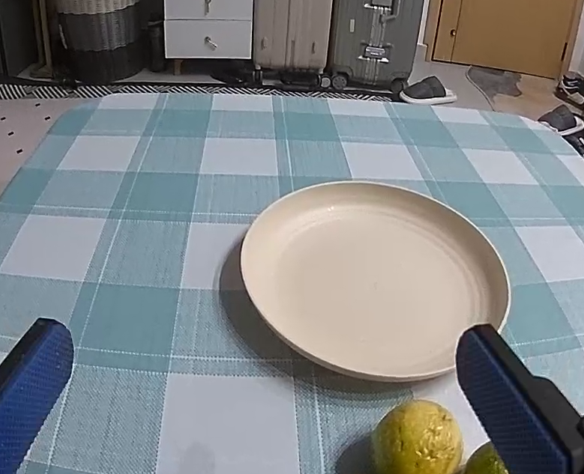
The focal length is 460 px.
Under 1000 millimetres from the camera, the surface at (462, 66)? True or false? false
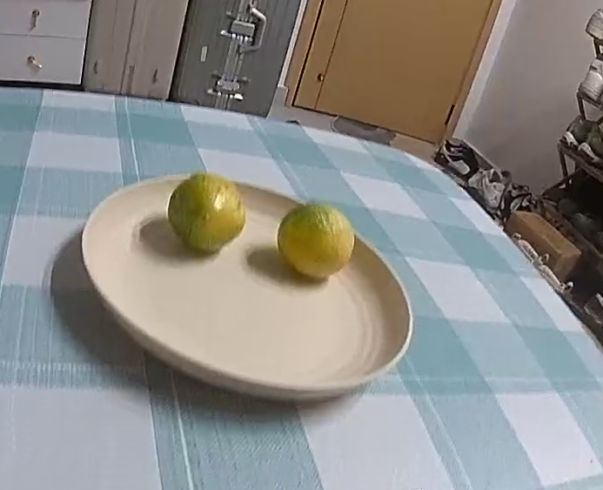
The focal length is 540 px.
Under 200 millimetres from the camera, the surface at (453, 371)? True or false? false
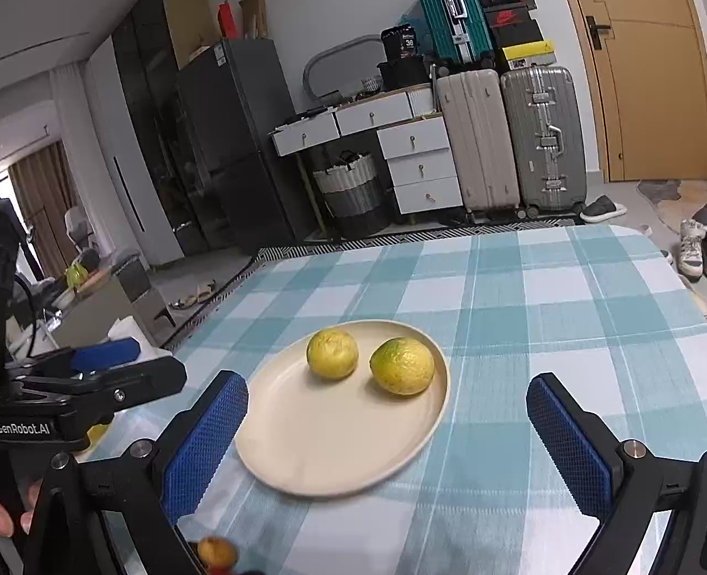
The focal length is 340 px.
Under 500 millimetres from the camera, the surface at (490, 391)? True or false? true
